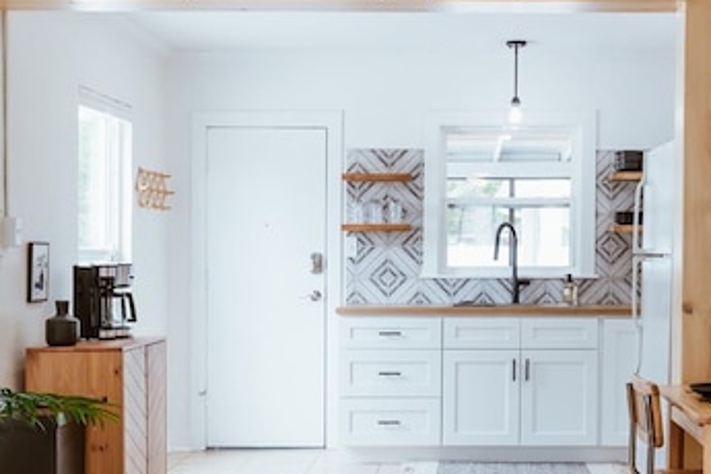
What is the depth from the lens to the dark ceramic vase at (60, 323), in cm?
446.9
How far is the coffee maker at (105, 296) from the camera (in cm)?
480.9
